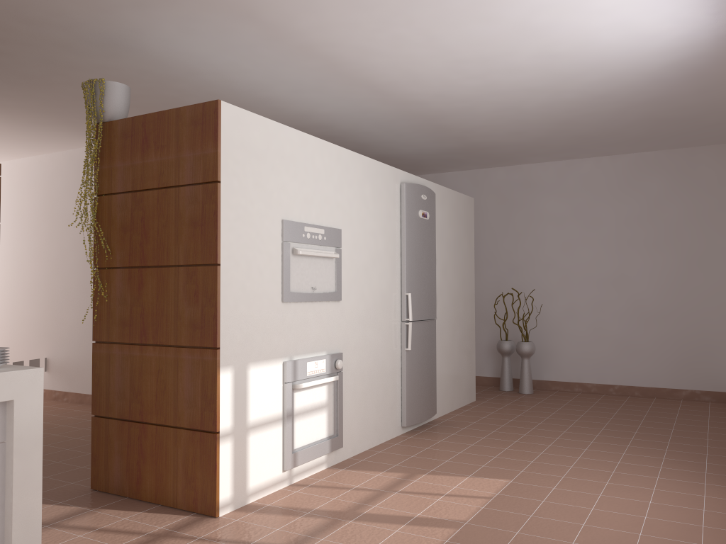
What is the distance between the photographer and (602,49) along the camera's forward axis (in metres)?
3.71

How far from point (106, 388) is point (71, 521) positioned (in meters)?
0.69

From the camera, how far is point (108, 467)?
3.34 metres

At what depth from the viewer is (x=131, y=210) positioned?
3.31 metres

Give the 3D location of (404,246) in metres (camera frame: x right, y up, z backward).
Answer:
(0.31, 0.19, -4.74)

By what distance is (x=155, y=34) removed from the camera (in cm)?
348

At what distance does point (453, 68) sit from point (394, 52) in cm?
47

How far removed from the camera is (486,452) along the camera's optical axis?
416 cm

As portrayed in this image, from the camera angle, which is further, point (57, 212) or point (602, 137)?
point (57, 212)

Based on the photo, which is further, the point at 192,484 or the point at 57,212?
the point at 57,212

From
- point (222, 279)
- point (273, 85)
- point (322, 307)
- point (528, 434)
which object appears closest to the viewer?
point (222, 279)

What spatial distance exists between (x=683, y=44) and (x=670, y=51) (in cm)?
11

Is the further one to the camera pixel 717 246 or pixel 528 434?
pixel 717 246

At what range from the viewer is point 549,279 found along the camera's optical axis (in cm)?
688

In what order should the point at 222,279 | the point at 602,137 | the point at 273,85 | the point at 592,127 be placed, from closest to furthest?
the point at 222,279
the point at 273,85
the point at 592,127
the point at 602,137

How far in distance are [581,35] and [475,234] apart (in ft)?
12.8

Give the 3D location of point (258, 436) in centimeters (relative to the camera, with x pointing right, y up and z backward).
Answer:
(-54, -85, -325)

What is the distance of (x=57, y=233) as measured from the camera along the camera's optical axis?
20.7 ft

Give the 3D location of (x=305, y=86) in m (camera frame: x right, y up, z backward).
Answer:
(-0.40, 1.29, -4.37)

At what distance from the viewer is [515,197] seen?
279 inches

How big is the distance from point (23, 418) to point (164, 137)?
1.58 m

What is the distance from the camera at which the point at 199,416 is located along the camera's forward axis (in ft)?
9.96

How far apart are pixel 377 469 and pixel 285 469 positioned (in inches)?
25.1
